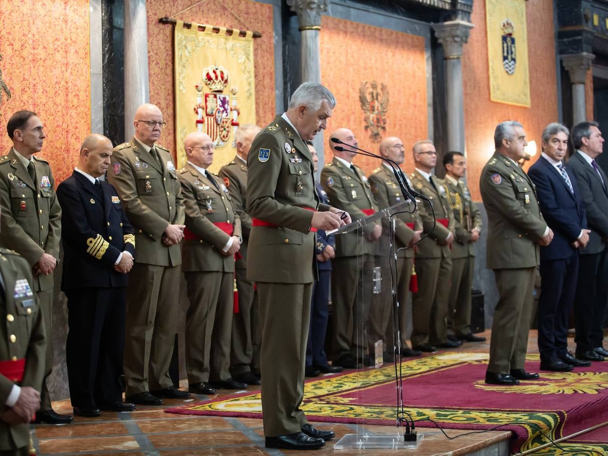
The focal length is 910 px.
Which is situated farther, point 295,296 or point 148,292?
point 148,292

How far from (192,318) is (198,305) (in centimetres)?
9

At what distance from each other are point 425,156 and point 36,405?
5391mm

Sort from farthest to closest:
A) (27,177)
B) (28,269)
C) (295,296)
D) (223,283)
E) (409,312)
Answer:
(409,312) → (223,283) → (27,177) → (295,296) → (28,269)

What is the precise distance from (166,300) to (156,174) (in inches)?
28.1

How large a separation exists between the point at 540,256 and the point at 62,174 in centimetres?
296

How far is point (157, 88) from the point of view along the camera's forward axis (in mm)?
6232

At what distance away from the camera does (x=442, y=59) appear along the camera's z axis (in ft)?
29.3

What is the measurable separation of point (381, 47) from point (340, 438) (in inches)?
206

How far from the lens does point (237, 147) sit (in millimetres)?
5841

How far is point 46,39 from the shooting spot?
551 cm

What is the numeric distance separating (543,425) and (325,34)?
4592mm

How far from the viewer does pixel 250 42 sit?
6.92 meters

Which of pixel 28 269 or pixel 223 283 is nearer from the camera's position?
pixel 28 269

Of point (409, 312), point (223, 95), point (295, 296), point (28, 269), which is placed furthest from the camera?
point (409, 312)

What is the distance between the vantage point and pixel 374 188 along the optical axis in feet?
23.0

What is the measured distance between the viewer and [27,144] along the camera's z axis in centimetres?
451

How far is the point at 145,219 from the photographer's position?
16.3 feet

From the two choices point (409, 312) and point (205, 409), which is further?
point (409, 312)

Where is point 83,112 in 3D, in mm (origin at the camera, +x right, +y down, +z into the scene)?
(-1381, -723, 5679)

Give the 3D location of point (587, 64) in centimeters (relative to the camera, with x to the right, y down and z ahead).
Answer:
(335, -192, 1070)

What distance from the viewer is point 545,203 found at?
5.65 metres

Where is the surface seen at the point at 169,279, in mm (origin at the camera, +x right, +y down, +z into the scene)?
(-759, 294, 5128)
